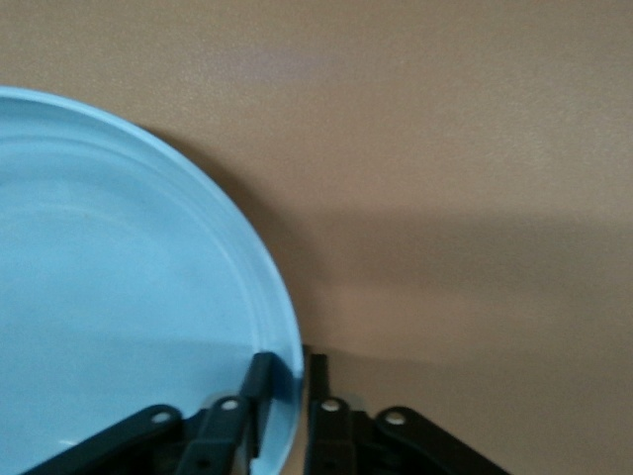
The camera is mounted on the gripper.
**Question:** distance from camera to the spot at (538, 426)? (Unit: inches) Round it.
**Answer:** Roughly 7 inches.

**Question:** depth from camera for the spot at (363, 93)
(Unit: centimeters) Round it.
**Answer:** 14 centimeters from the camera.

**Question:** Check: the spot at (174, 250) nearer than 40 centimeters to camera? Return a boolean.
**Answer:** true

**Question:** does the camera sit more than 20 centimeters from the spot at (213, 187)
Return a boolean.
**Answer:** false

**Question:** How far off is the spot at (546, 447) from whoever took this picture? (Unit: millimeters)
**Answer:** It's roughly 169 millimeters from the lens.

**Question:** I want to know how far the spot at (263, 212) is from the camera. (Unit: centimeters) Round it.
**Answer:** It's about 15 centimeters away.

